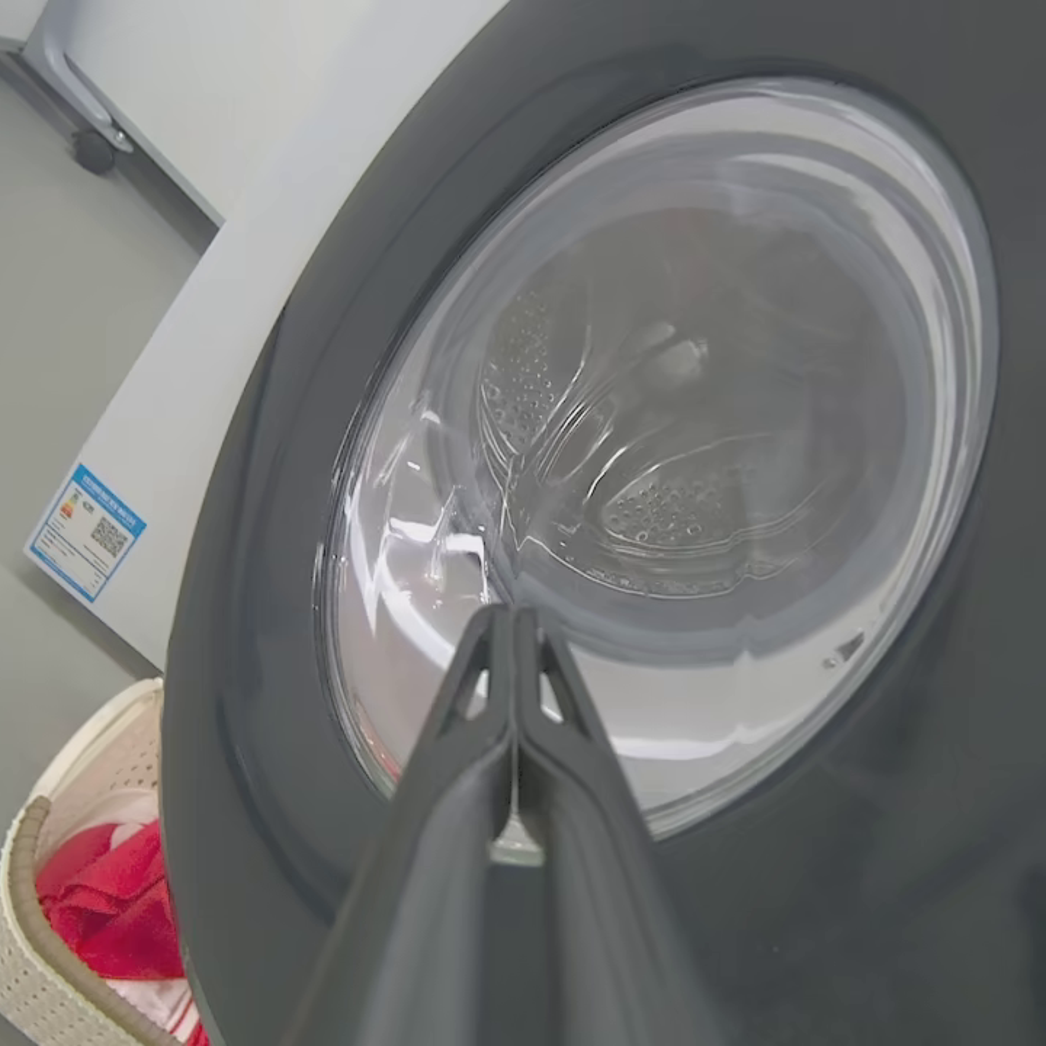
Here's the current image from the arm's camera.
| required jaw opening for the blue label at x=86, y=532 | 65 millimetres. |
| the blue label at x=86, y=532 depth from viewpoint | 517 millimetres. |
